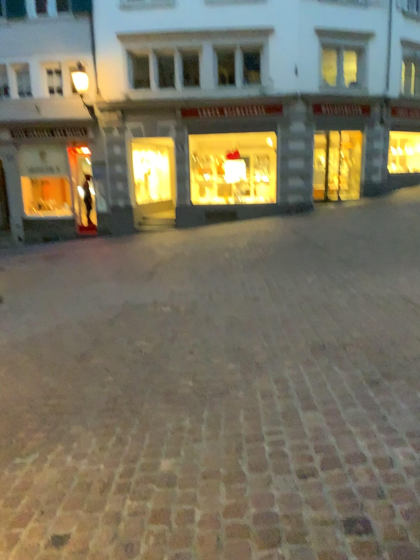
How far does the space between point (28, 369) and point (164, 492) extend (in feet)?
7.37

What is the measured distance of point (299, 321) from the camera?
13.4ft

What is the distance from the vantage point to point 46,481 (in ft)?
7.38

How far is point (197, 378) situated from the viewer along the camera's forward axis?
10.5 ft

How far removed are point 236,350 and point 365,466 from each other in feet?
5.65

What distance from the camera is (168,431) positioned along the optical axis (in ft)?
8.38

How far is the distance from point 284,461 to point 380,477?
16.5 inches

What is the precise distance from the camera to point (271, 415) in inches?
99.6

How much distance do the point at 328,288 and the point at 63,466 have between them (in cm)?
341

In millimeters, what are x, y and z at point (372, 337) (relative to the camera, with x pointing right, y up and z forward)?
(1218, -472, 3467)

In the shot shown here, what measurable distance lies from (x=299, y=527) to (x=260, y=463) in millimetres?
431

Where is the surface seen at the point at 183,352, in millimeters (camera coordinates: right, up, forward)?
(-205, -633, 3744)

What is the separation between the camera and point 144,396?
304 cm

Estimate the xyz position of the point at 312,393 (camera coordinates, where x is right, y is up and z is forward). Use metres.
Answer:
(0.61, -0.70, 2.70)

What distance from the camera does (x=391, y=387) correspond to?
2.64 meters

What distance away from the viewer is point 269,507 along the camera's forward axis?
6.01 feet

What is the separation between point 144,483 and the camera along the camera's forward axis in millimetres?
2117
